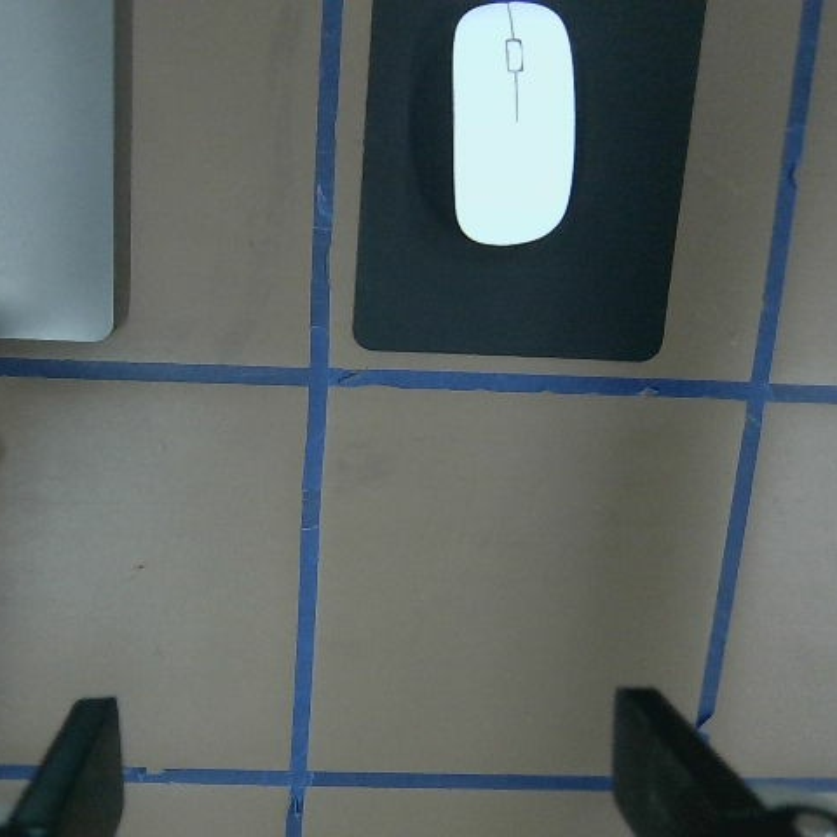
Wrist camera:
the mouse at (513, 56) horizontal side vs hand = right
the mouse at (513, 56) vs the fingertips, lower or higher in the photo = higher
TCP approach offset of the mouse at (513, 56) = 24.3 cm
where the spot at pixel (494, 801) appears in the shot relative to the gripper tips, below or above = below
